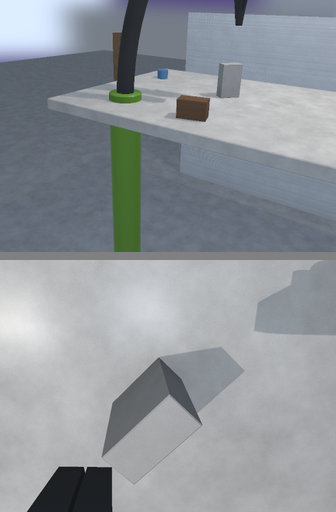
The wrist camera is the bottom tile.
**Lateral shift needed to align the end effector with the box?**
right 2.3 cm

**Teleop check — nudging the hand 4 cm forward, would it still be short of the box? Write 1 for yes and 0 for no.**
1

